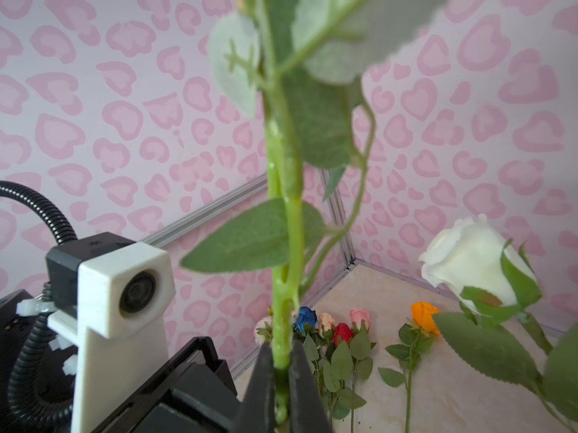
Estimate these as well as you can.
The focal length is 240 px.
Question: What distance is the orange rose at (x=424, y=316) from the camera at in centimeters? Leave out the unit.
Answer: 55.1

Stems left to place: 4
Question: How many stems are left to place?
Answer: There are 4 stems left to place.

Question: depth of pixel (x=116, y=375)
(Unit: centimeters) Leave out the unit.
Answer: 10.9

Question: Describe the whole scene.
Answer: A dark gripper holds a green stem with leaves in the foreground, and a white rose leans in from the right. Flowers in several colors, including orange, red, pink and blue, lie on a pale surface further back. The walls are covered in a pink heart pattern, and a small white camera-like device with black cabling is at the left.

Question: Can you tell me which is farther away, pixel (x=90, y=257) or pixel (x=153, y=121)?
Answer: pixel (x=153, y=121)

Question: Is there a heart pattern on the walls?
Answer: Yes, pink hearts.

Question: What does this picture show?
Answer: A robot gripper holds a green leafy stem up close to the camera, with several artificial-looking flowers lying on a pale surface behind it.

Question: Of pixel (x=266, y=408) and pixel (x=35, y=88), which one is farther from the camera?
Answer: pixel (x=35, y=88)

